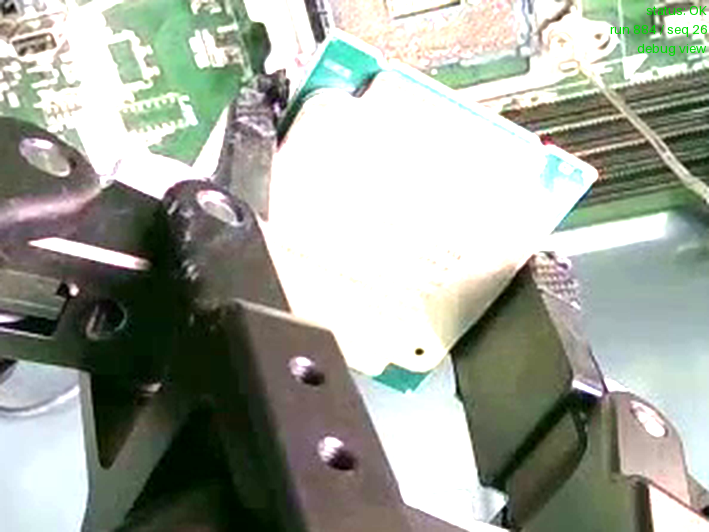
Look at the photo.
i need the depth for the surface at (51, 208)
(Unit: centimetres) 10.1
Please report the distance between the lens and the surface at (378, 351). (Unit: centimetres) 15.5
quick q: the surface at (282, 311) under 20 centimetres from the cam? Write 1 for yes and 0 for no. 1
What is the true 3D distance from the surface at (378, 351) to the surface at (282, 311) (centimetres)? 5.3
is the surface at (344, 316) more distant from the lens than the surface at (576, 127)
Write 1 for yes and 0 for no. 0
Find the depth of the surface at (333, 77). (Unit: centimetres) 14.3
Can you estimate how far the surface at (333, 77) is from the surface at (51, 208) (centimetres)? 5.6
